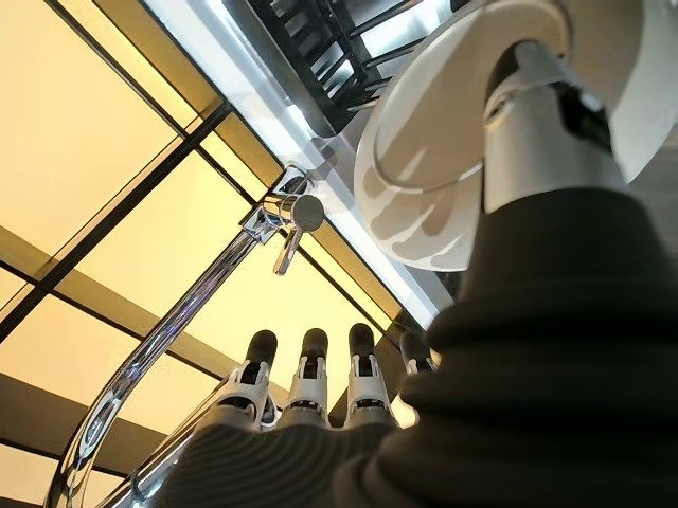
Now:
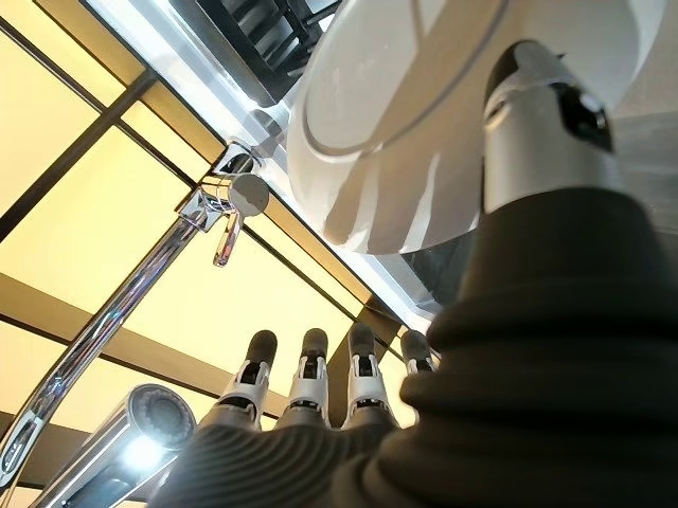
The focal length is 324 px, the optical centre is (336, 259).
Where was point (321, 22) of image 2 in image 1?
[380, 66]
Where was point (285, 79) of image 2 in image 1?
[345, 114]
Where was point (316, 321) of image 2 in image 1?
hidden
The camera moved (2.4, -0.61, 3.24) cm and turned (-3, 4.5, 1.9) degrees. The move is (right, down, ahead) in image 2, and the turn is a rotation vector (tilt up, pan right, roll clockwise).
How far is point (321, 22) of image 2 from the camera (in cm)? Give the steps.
Same point in image 1: (380, 66)
Lens distortion: small
Without the rotation = (380, 66) rotated by (3, -4.5, -1.9) degrees = (348, 43)
Parallax in x = 348 - 321 = 27 px
Pixels from centre = 348 - 336 = 12 px
Depth = (focal length * move right - pixels from centre * move ahead) / parallax = (324 * 2.4 - 12 * 3.24) / 27 = (777.6 - 38.88) / 27 = 738.72 / 27 = 27.4 cm
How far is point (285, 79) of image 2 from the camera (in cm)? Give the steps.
Same point in image 1: (345, 114)
Lens distortion: small
Without the rotation = (345, 114) rotated by (3, -4.5, -1.9) degrees = (314, 93)
Parallax in x = 314 - 285 = 29 px
Pixels from centre = 314 - 336 = -22 px
Depth = (focal length * move right - pixels from centre * move ahead) / parallax = (324 * 2.4 - (-22) * 3.24) / 29 = (777.6 - (-71.28)) / 29 = 848.88 / 29 = 29.3 cm
